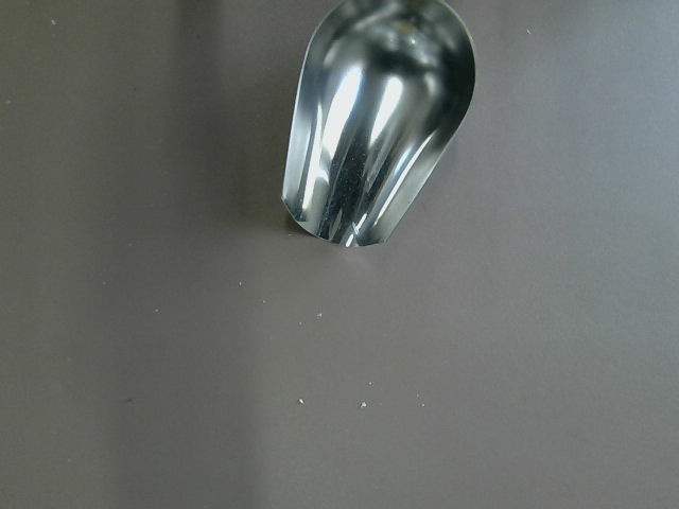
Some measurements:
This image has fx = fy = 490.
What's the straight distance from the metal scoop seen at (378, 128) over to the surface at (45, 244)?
approximately 21.4 centimetres
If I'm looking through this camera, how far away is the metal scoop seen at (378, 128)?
approximately 28.9 centimetres
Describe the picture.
A shiny, curved metal scoop lies near the top of a plain grey-brown surface that has a few tiny pale bits scattered on it.
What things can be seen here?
A shiny metal scoop and some tiny pale crumbs on a grey-brown surface.
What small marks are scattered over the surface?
Tiny pale specks
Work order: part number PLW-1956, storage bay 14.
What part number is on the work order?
The part number is PLW-1956.
